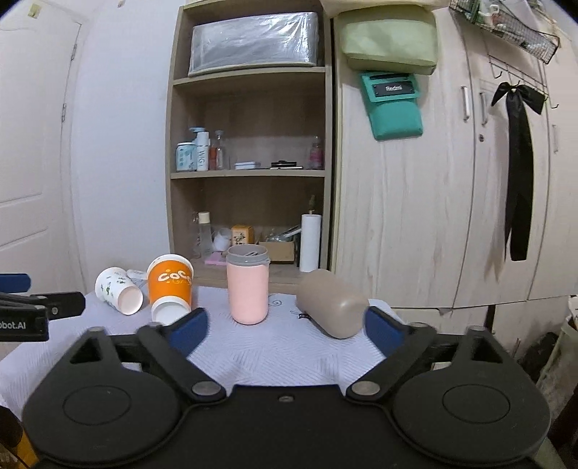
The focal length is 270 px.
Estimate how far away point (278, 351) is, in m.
0.35
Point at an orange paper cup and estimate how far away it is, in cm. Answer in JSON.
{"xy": [169, 274], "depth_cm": 40.9}
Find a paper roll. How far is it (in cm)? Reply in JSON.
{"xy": [310, 222], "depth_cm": 84.3}
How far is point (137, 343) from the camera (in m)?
0.07
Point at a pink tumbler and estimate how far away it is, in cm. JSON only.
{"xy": [247, 261], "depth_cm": 38.0}
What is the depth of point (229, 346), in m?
0.35
